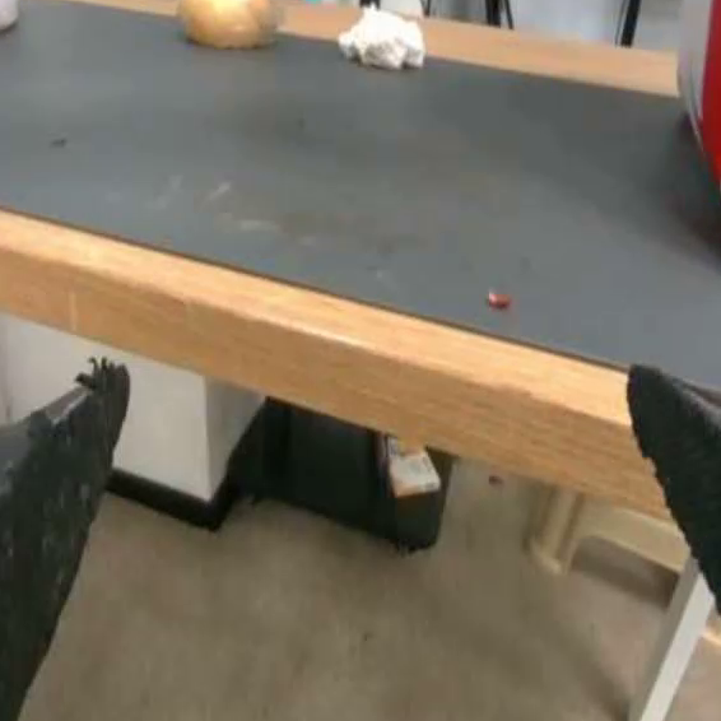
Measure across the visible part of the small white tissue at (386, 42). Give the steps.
Actual size ≈ 6.1 cm
Endpoints: (352, 28), (423, 57)
Size in pixels = √((423 - 352)² + (57 - 28)²) = 77 px
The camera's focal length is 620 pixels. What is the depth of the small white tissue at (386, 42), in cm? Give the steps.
Depth = focal length · actual size / size in pixels = 620 · 6.1 / 77 = 49.1 cm
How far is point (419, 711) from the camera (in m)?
1.018
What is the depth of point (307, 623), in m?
1.114
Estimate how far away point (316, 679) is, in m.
1.039
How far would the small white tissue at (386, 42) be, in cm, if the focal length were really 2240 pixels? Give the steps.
Depth = focal length · actual size / size in pixels = 2240 · 6.1 / 77 = 177.5 cm
